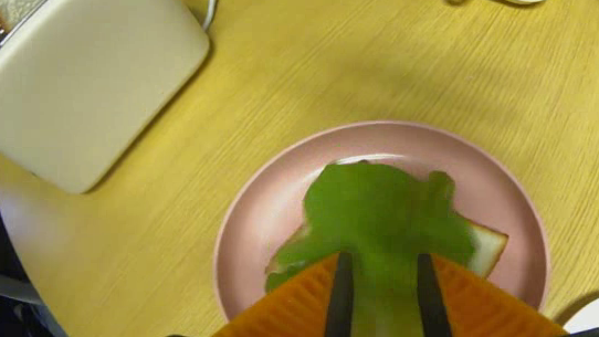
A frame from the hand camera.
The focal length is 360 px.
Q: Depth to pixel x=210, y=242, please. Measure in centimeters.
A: About 26.8cm
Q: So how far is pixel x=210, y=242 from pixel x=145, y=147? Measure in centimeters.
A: About 13.6cm
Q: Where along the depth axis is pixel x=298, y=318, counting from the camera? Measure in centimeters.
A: About 10.6cm
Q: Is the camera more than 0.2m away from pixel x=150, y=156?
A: Yep
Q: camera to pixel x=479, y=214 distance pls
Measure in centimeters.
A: About 20.3cm
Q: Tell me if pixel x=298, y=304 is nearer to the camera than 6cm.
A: Nope
